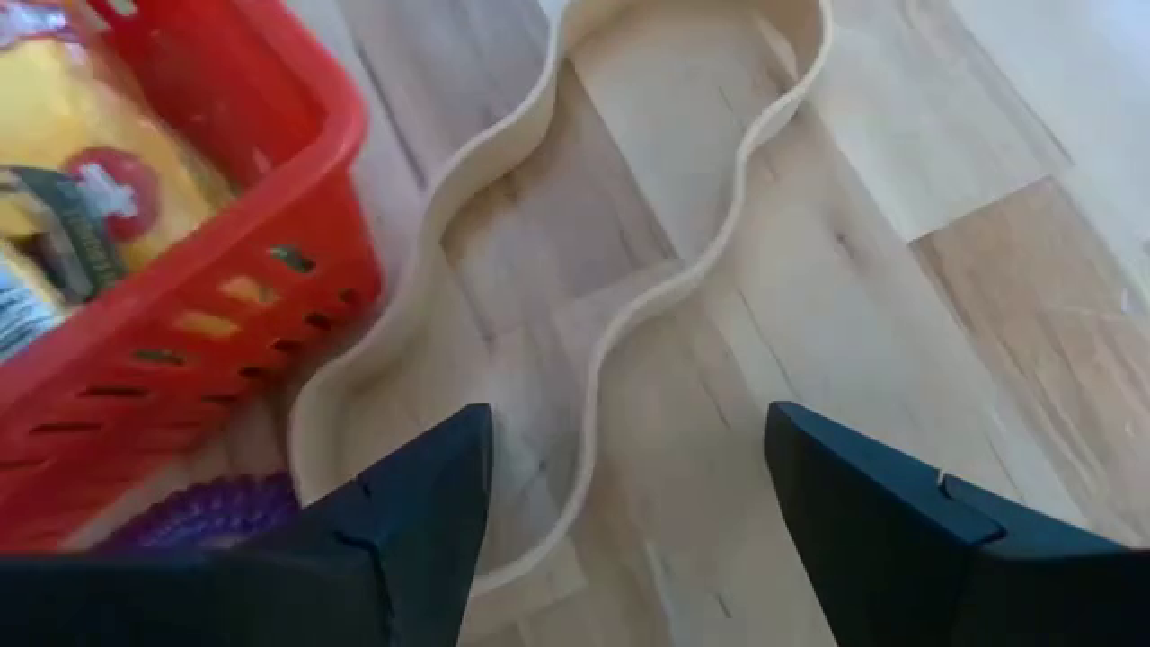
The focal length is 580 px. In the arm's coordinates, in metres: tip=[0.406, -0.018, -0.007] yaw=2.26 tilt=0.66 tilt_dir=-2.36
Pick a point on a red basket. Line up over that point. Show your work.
Red basket: pixel (126, 385)
Where the gripper would land: (642, 422)
Error right in the image ≈ -0.066 m
Error up in the image ≈ -0.001 m
Image right, in the arm's axes = (cos(yaw), sin(yaw)) = (cos(2.26), sin(2.26)) = (-0.636, 0.772)
Image up, in the arm's axes = (-sin(yaw), cos(yaw)) = (-0.772, -0.636)
Move = error right × image right + error up × image up = -0.066 × (-0.636, 0.772) + (-0.001) × (-0.772, -0.636) = (0.043, -0.050) m
New position = tip + move = (0.406, -0.018) + (0.043, -0.050) = (0.449, -0.068) m
Distance to move = √(0.043² + (-0.050)²) = 0.066 m
Lined up already (within 0.02 m)? 0.066 ≥ 0.02, so no
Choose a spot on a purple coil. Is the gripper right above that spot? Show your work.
Purple coil: pixel (218, 513)
Where the gripper would land: (642, 422)
Error right in the image ≈ -0.075 m
Error up in the image ≈ -0.017 m
Image right, in the arm's axes = (cos(yaw), sin(yaw)) = (cos(2.26), sin(2.26)) = (-0.636, 0.772)
Image up, in the arm's axes = (-sin(yaw), cos(yaw)) = (-0.772, -0.636)
Move = error right × image right + error up × image up = -0.075 × (-0.636, 0.772) + (-0.017) × (-0.772, -0.636) = (0.061, -0.047) m
New position = tip + move = (0.406, -0.018) + (0.061, -0.047) = (0.467, -0.065) m
Distance to move = √(0.061² + (-0.047)²) = 0.077 m
Lined up (within 0.02 m)? 0.077 ≥ 0.02, so no
